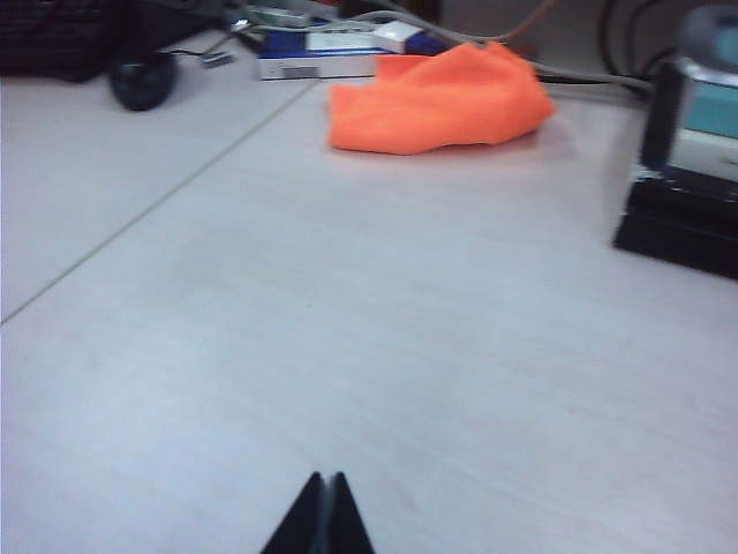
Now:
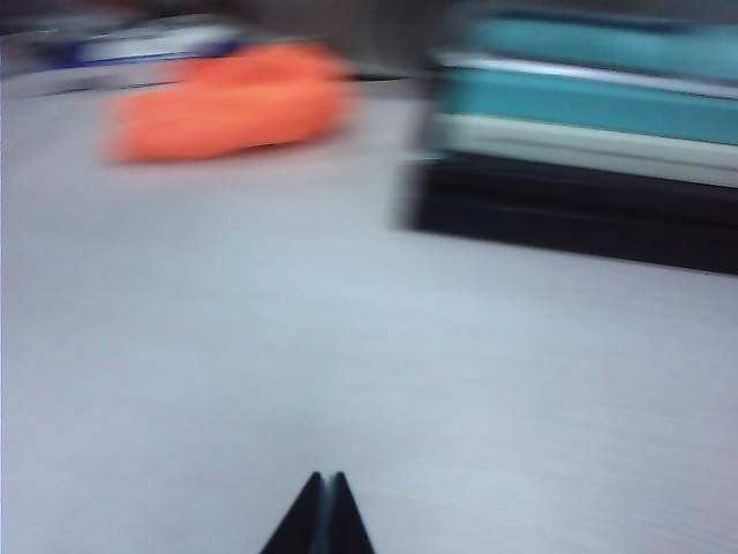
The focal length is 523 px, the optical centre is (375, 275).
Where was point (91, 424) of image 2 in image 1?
[305, 389]
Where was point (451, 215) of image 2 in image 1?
[668, 240]
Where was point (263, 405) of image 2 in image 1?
[457, 405]
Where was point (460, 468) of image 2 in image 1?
[662, 516]
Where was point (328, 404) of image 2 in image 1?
[521, 418]
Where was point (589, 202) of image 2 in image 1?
out of view
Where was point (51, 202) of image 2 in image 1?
[276, 181]
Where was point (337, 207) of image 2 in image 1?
[536, 215]
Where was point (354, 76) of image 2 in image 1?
[562, 79]
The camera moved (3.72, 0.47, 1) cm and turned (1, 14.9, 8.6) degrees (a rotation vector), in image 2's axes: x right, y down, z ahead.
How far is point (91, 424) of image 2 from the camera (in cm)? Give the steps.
In image 1: (305, 389)
Lens distortion: small
Without the rotation = (305, 389) rotated by (-1, -14.9, -8.6) degrees = (179, 427)
Shift in x = 179 - 91 = 88 px
Pixels from centre = 179 - 375 = -196 px
Depth = (focal length · move right - pixels from centre · move ahead) / shift = (523 · 3.72 - (-196) · 1) / 88 = (1945.56 - (-196)) / 88 = 2141.56 / 88 = 24.3 cm
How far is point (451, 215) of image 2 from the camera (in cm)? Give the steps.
In image 1: (668, 240)
Lens distortion: small
Without the rotation = (668, 240) rotated by (-1, -14.9, -8.6) degrees = (502, 223)
Shift in x = 502 - 451 = 51 px
Pixels from centre = 502 - 375 = 127 px
Depth = (focal length · move right - pixels from centre · move ahead) / shift = (523 · 3.72 - 127 · 1) / 51 = (1945.56 - 127) / 51 = 1818.56 / 51 = 35.7 cm
